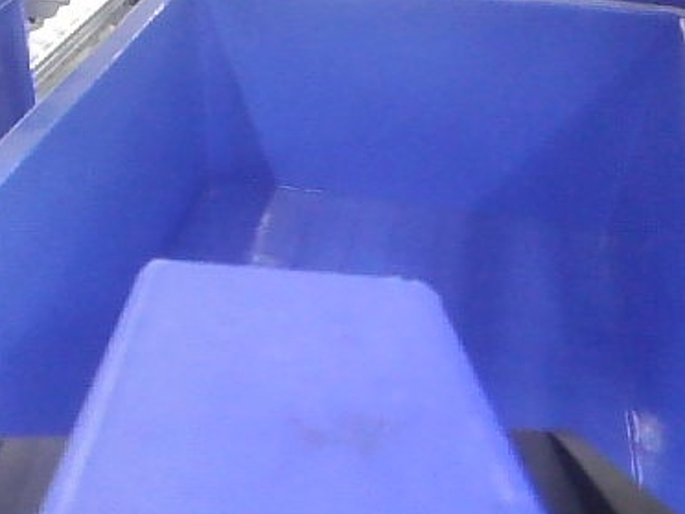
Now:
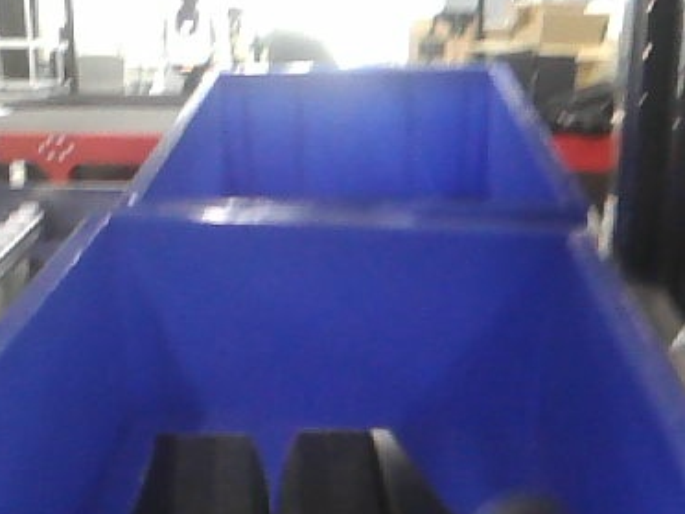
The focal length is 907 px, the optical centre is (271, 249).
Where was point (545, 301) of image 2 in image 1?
[645, 90]
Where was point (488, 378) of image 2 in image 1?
[571, 168]
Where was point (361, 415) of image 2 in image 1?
[436, 195]
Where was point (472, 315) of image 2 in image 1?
[563, 101]
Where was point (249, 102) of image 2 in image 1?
out of view
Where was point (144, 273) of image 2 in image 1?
[227, 33]
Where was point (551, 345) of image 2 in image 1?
[643, 137]
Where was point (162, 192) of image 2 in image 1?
out of view
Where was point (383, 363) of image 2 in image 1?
[464, 145]
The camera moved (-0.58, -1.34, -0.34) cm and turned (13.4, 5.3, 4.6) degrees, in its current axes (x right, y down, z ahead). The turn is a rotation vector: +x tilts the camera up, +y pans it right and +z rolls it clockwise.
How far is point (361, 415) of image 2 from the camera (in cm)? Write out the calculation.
Same point in image 1: (436, 195)
Lens distortion: small
Corrected for the turn = (436, 195) rotated by (-13.4, -5.3, -4.6) degrees = (355, 398)
Shift in y = 398 - 415 = -17 px
Pixels from centre = 398 - 249 = 149 px
Depth = (focal length * move down - pixels from centre * move ahead) / shift = (907 * (-1.34) - 149 * (-0.34)) / (-17) = (-1215.38 - (-50.66)) / (-17) = -1164.72 / (-17) = 68.5 cm
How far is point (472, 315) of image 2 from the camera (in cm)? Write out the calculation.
Same point in image 1: (563, 101)
Lens distortion: small
Corrected for the turn = (563, 101) rotated by (-13.4, -5.3, -4.6) degrees = (466, 297)
Shift in y = 297 - 315 = -18 px
Pixels from centre = 297 - 249 = 48 px
Depth = (focal length * move down - pixels from centre * move ahead) / shift = (907 * (-1.34) - 48 * (-0.34)) / (-18) = (-1215.38 - (-16.32)) / (-18) = -1199.06 / (-18) = 66.6 cm
